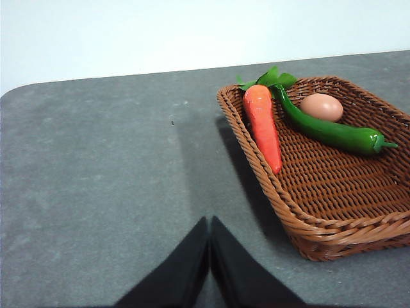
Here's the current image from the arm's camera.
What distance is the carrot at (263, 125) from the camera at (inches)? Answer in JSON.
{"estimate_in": 14.2}
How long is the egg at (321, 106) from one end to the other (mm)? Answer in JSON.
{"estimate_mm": 59}
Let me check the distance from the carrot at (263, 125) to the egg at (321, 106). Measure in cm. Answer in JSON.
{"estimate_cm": 10.2}
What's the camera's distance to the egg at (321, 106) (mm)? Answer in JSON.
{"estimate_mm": 403}
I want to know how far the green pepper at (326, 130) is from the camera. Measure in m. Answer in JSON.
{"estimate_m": 0.369}
